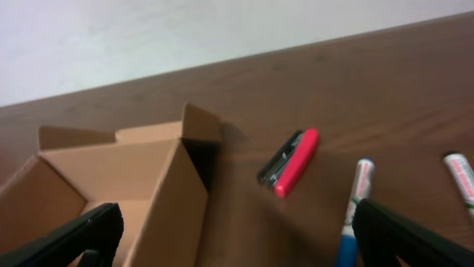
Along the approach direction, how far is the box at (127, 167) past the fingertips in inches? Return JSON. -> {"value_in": 6.5}
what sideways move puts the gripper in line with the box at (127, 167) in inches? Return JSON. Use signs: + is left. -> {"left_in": 5.0}
